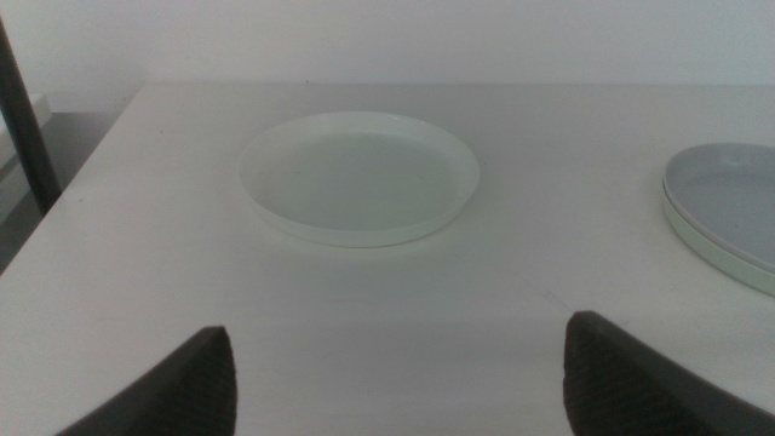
Prompt: To grab the mint bowl at (712, 246), do I steer left or right?
Response: Right

Prompt: After going 10 cm forward, am I still short of the mint bowl at (712, 246)?
Response: Yes

